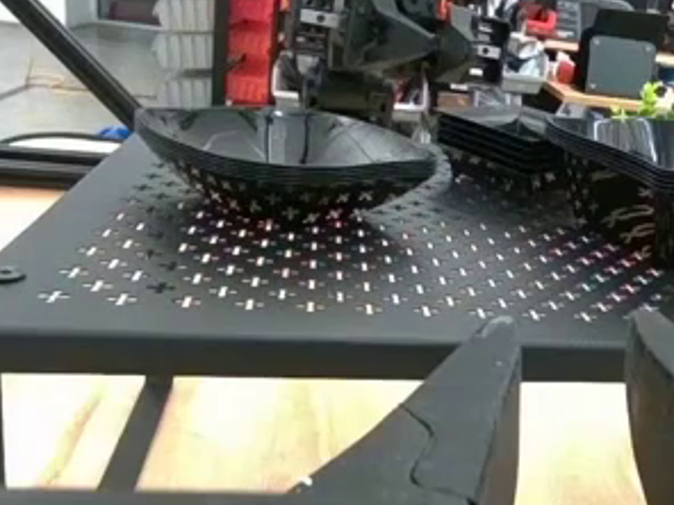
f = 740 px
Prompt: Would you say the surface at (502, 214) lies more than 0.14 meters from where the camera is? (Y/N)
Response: Y.

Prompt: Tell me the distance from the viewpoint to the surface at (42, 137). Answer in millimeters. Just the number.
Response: 894

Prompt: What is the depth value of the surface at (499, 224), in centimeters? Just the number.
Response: 28.8

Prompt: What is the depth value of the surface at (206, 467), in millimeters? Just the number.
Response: 385

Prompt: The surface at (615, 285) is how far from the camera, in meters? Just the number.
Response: 0.237

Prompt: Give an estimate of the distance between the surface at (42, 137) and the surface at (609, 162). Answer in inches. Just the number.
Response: 30.1

